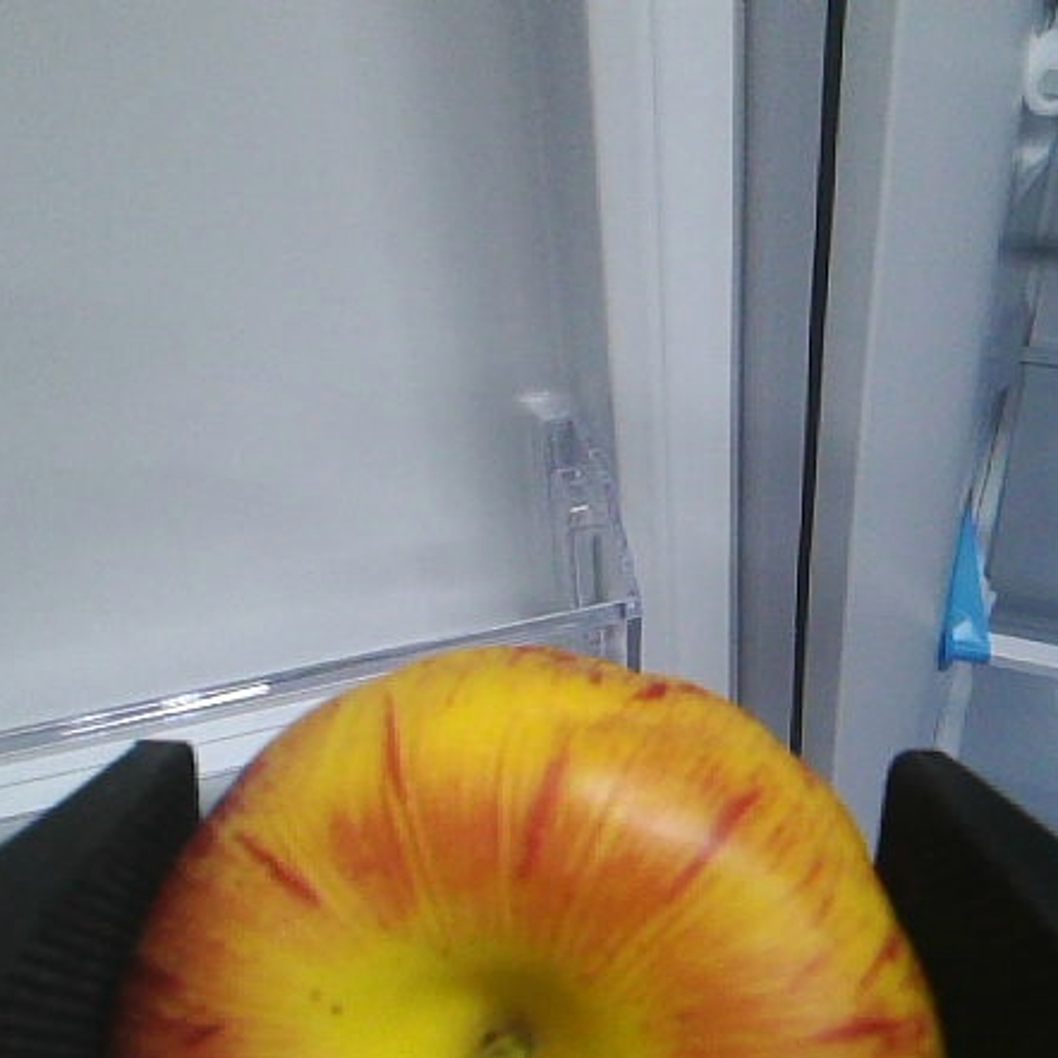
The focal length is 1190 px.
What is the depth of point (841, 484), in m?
0.362
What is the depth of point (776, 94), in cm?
28.1
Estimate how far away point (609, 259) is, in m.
0.261
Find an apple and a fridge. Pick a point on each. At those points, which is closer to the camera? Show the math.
Apple: pixel (527, 898), depth: about 8.4 cm
Fridge: pixel (834, 365), depth: about 32.5 cm
Depths: 8.4 < 32.5
Closer to the camera: apple
